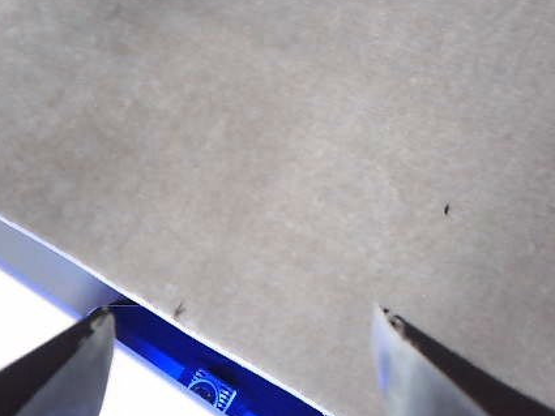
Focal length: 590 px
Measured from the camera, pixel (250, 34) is 380 mm away.
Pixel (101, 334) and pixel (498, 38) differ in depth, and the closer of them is pixel (101, 334).
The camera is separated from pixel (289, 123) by 360 mm.
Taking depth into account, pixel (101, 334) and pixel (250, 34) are 299 mm apart.
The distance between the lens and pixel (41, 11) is 410 mm.
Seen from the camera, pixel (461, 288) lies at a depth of 320 mm.
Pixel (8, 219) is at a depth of 371 mm.
